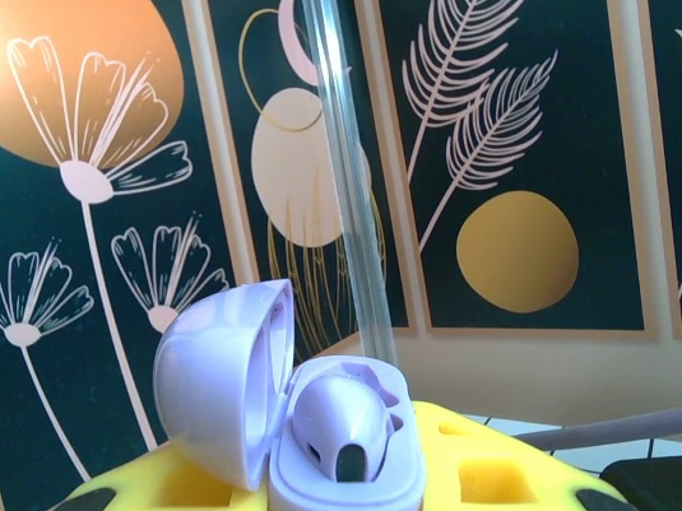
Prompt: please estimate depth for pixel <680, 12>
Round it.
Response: roughly 57 cm

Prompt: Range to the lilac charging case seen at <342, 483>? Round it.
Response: roughly 6 cm

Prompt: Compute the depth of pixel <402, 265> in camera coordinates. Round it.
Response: roughly 85 cm

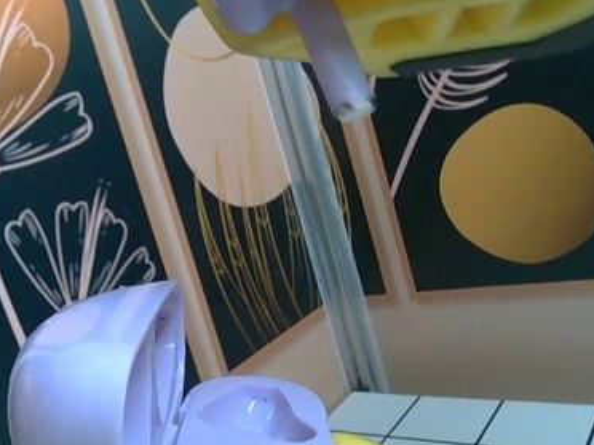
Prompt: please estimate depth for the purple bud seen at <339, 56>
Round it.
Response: roughly 8 cm

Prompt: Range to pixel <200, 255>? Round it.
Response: roughly 70 cm

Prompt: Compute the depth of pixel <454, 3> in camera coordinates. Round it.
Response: roughly 9 cm

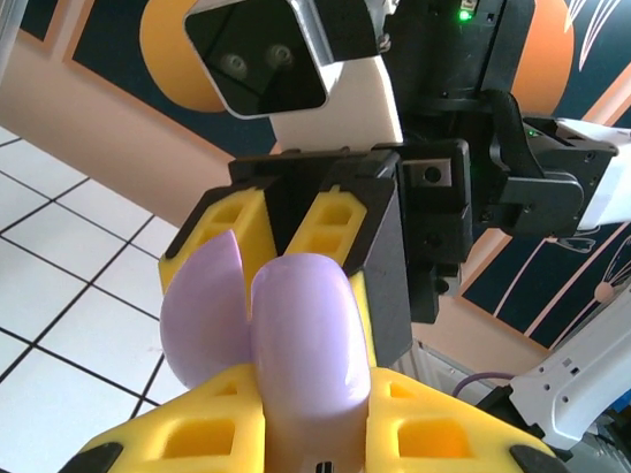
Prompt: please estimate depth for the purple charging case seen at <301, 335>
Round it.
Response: roughly 8 cm

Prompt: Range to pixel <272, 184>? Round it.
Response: roughly 16 cm

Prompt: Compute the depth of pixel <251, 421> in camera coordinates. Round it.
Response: roughly 7 cm

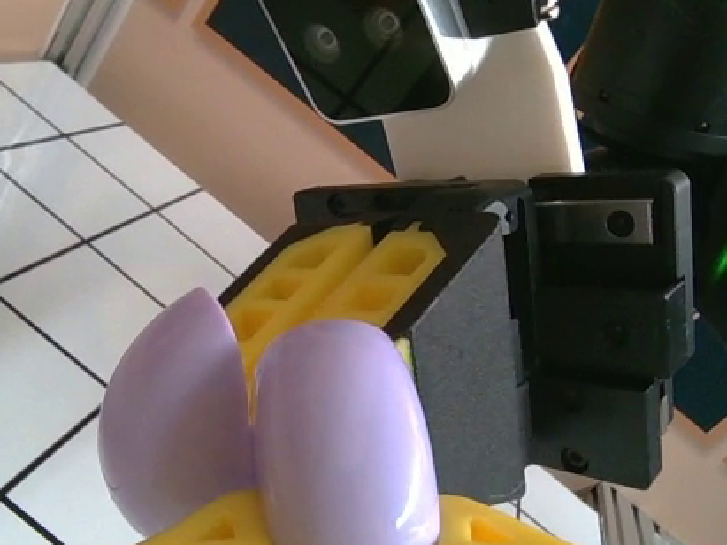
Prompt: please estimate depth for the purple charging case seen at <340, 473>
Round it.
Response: roughly 7 cm

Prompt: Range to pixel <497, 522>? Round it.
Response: roughly 8 cm

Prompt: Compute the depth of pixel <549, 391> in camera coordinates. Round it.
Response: roughly 16 cm

